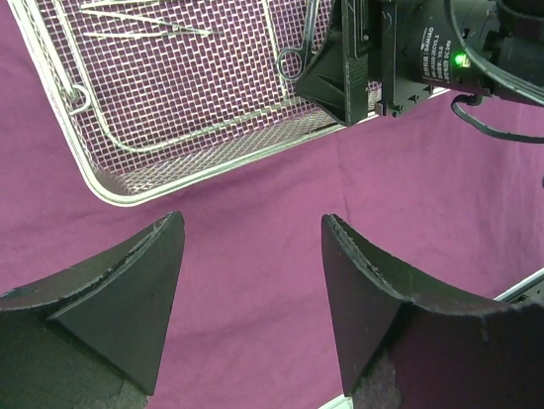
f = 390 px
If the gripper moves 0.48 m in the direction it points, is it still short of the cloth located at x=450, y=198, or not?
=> no
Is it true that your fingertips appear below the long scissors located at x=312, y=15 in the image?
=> yes
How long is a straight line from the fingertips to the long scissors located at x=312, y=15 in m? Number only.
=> 0.257
